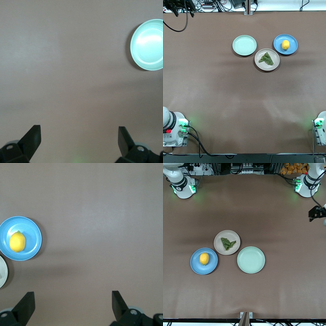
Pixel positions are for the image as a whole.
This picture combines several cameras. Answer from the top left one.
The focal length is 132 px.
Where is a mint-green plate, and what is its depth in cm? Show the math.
Pixel: (154, 44)
Edge pixels: (154, 19), (154, 70)
Span in pixels = 70 − 19 = 51 px
True span ≈ 19.9 cm
Distance from the camera = focal length × true span / span in pixels = 132 × 19.9 / 51 = 51.5 cm
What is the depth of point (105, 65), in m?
0.551
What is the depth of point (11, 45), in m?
0.510
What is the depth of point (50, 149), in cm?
61.6
